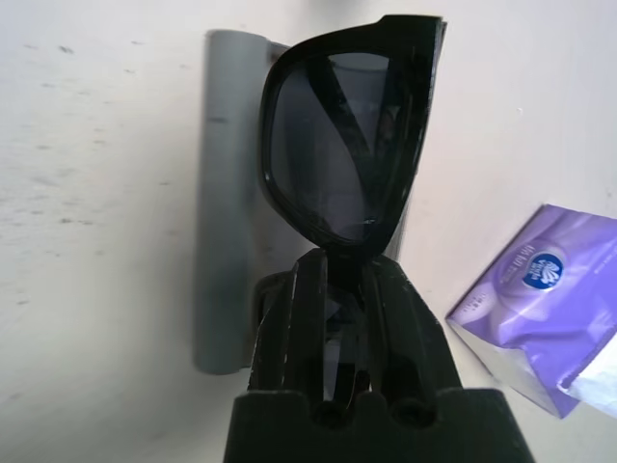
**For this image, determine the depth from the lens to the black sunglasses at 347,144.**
11.4 centimetres.

